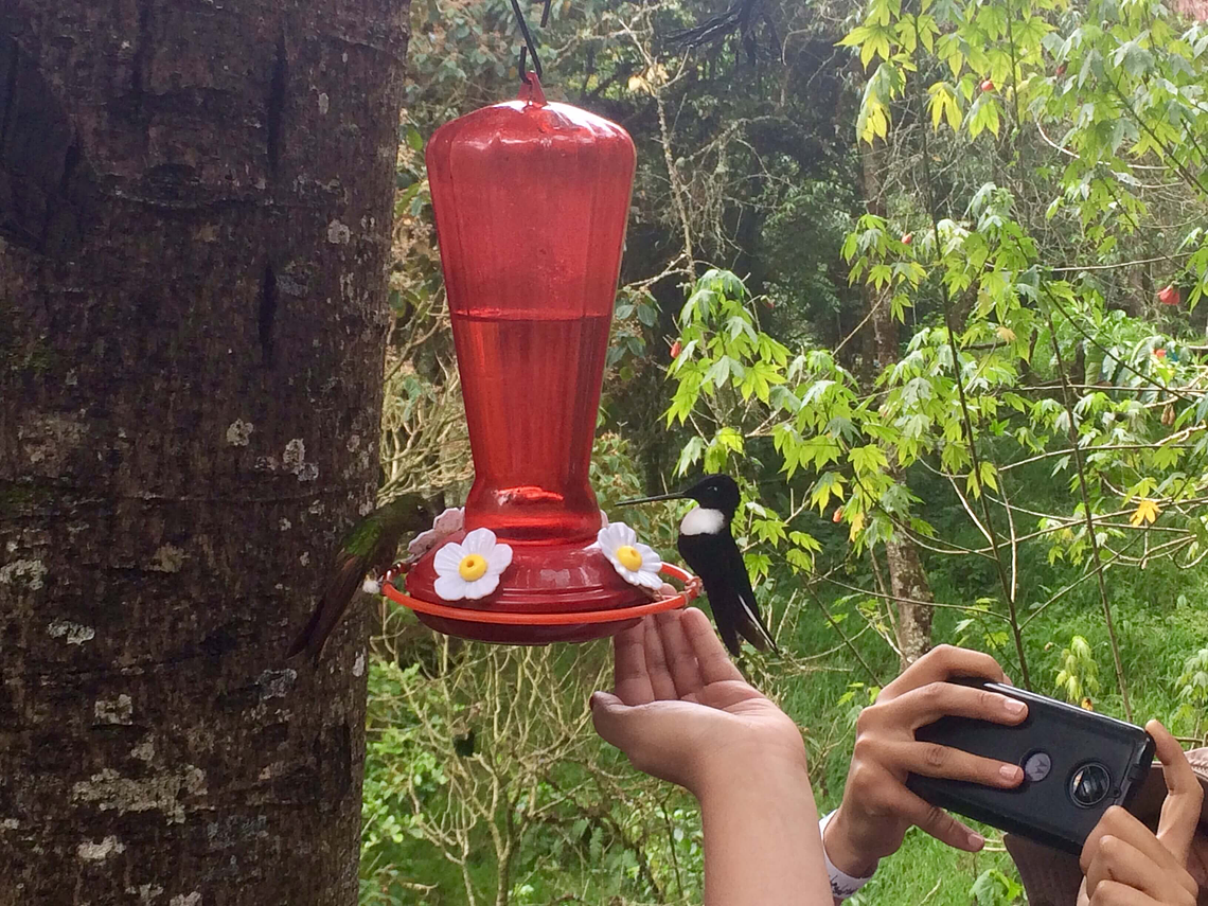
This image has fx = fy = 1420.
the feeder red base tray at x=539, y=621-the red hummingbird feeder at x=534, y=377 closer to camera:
The feeder red base tray.
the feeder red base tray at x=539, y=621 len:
14 cm.
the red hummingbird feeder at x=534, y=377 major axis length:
30 cm.
